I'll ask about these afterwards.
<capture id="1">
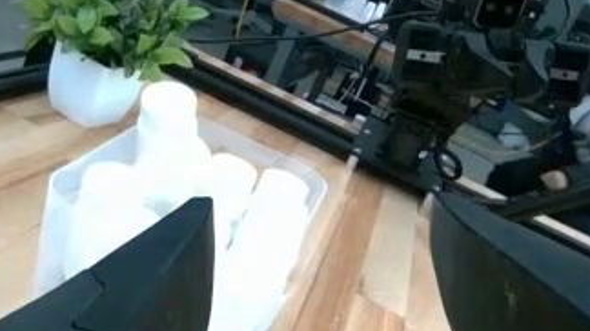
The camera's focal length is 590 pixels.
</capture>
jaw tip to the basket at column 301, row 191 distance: 0.325 m
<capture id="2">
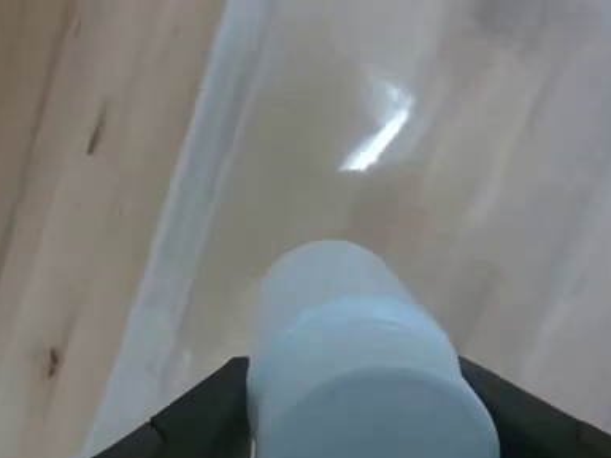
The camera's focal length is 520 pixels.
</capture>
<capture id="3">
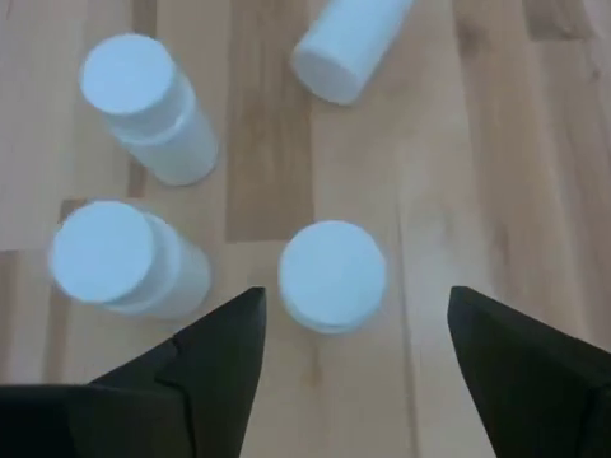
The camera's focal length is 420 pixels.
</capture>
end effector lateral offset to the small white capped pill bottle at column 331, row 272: left 0.007 m
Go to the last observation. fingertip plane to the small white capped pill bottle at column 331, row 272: 0.029 m
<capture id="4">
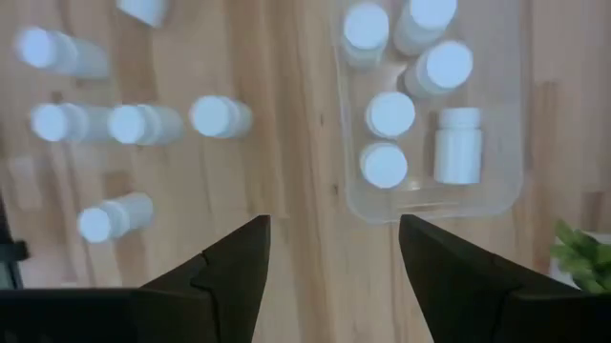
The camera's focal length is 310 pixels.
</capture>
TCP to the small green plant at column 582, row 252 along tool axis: 0.101 m
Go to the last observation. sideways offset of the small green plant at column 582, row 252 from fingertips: right 0.198 m
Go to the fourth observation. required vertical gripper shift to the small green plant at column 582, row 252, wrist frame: down 0.082 m
